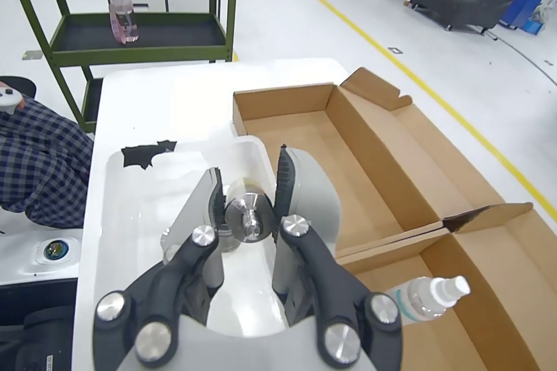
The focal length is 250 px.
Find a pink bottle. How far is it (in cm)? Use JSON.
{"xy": [121, 6], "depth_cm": 95.4}
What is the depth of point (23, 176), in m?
0.491
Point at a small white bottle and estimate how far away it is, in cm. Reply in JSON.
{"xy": [423, 300], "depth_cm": 22.3}
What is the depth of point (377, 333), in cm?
6.2
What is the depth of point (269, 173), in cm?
30.7
